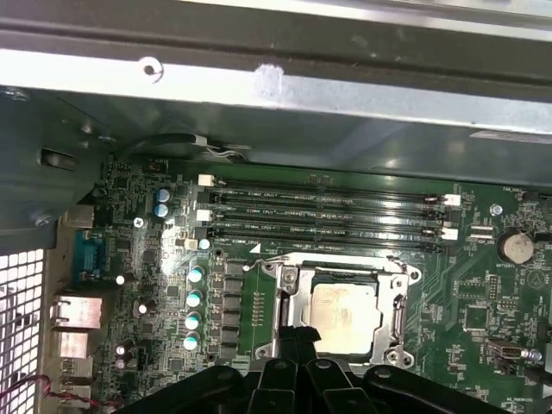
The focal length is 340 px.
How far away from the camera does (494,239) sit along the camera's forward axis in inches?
8.81

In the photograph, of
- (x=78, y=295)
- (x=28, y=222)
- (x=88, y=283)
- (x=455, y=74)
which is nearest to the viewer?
(x=455, y=74)

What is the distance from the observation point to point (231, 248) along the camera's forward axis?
214mm

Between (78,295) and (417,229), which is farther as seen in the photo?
(417,229)

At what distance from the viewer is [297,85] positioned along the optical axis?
0.218ft

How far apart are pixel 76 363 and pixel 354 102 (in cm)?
21.2

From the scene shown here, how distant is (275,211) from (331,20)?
0.15 meters

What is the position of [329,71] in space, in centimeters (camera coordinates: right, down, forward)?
(1.1, -2.7, 6.6)

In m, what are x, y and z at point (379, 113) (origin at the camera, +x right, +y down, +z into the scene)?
(0.021, -0.019, 0.067)

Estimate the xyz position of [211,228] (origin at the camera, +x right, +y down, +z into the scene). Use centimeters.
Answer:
(-3.6, 1.0, 20.0)

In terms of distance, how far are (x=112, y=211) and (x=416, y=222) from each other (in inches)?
7.49

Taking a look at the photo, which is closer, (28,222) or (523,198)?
(28,222)

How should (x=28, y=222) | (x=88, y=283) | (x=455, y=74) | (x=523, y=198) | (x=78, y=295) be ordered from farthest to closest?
1. (x=523, y=198)
2. (x=88, y=283)
3. (x=78, y=295)
4. (x=28, y=222)
5. (x=455, y=74)

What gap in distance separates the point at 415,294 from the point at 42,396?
8.69 inches

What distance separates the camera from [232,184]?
21.2cm

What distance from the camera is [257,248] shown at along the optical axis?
21.5cm

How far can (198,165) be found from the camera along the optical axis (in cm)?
21.3

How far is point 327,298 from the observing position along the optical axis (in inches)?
8.26

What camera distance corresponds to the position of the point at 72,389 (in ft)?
0.64

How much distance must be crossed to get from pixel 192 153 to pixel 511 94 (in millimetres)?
164

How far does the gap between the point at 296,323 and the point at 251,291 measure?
0.111 feet

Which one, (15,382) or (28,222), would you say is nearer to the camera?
(28,222)

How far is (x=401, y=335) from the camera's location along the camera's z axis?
0.21 m
